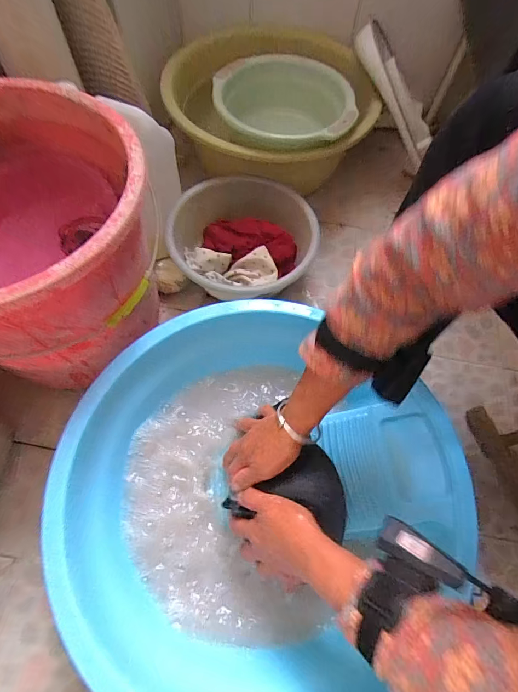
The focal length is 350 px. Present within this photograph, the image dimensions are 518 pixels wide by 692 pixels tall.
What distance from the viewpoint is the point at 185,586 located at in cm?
45.6

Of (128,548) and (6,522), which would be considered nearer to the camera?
(128,548)

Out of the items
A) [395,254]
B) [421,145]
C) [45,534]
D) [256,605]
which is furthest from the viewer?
[421,145]

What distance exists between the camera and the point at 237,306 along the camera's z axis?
51.9cm

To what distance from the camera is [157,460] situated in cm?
51.4

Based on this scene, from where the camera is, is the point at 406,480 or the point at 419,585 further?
the point at 406,480

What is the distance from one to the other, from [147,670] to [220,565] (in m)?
0.136

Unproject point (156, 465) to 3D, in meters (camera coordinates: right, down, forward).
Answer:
(-0.148, 0.172, 0.511)

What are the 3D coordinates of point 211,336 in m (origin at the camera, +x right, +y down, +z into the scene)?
(-0.072, -0.014, 0.535)

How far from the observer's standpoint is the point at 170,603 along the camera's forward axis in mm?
439

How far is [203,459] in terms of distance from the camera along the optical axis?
53.0cm

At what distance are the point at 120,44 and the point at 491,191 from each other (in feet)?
2.340

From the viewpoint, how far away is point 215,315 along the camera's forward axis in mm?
514

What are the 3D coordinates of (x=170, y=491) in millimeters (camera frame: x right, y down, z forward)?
(-126, 204, 499)

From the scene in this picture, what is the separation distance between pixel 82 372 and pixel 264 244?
1.257 ft

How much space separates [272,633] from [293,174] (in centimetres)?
75.2

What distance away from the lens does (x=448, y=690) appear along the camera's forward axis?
0.223 m

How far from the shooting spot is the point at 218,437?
54.9cm

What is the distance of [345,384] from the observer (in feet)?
1.198

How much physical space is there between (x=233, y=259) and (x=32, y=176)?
1.145ft

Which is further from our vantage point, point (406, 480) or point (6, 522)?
point (6, 522)

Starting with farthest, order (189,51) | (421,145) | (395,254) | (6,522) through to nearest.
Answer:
(189,51) > (421,145) > (6,522) > (395,254)

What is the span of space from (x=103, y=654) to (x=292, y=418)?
0.976 ft
